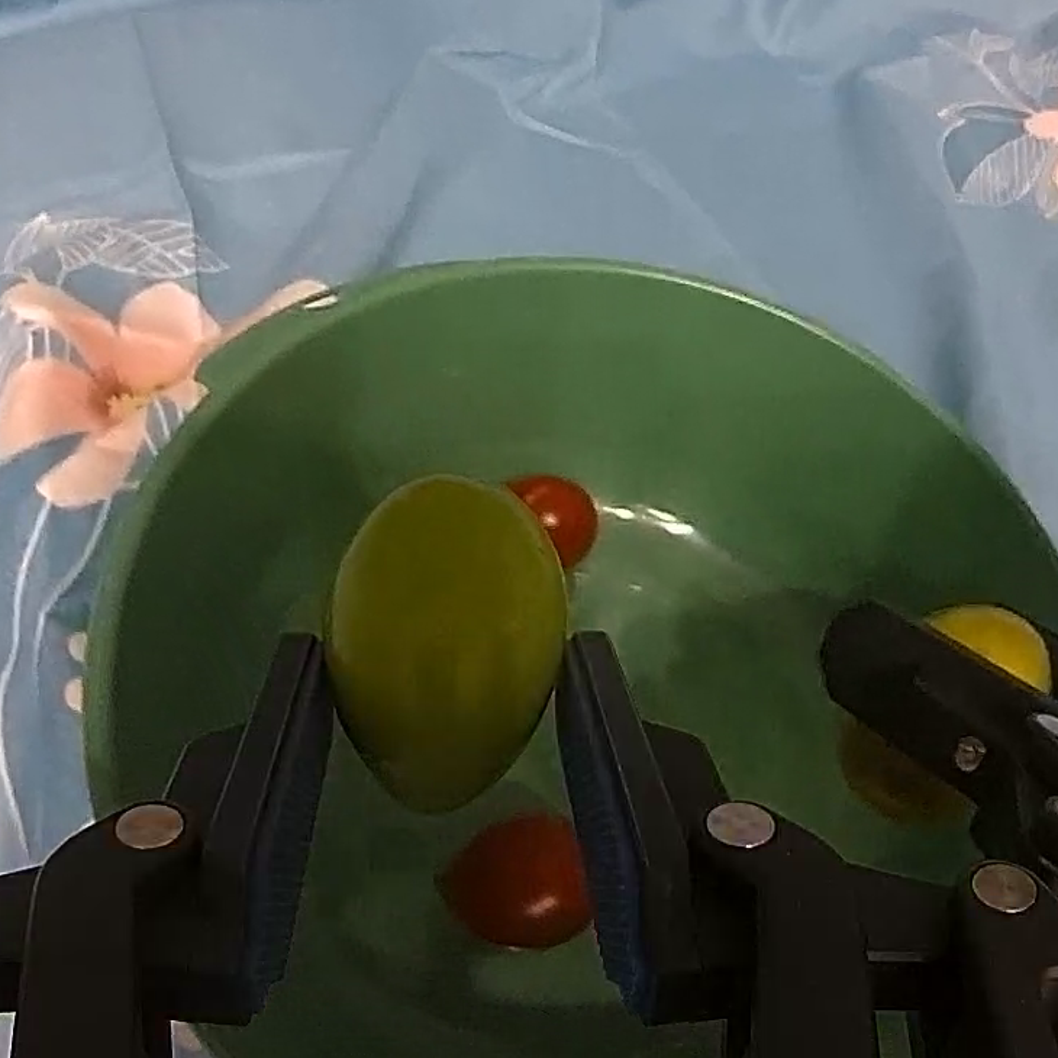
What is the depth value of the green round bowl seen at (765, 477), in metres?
Roughly 0.233 metres from the viewpoint.
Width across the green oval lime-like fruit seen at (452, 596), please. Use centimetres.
Probably around 3.0 centimetres.
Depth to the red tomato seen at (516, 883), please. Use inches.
6.6 inches from the camera.
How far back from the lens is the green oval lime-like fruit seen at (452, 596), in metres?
Close to 0.108 metres.
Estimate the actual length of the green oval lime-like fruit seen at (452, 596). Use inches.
Around 1.7 inches long.
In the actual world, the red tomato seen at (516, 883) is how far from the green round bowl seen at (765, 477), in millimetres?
roughly 126 millimetres
